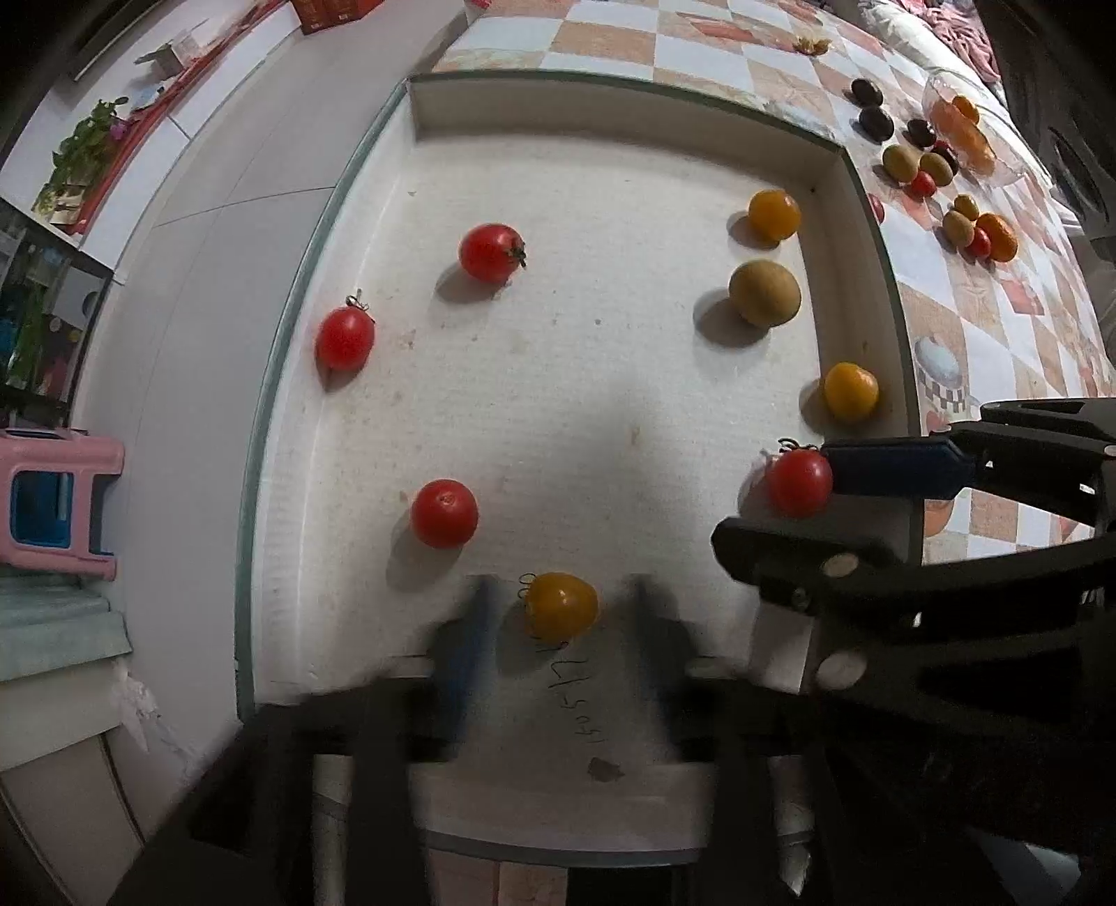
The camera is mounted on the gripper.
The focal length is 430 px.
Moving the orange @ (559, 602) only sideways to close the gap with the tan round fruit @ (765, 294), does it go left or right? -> right
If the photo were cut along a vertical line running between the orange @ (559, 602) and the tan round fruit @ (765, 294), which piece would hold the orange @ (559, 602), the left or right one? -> left
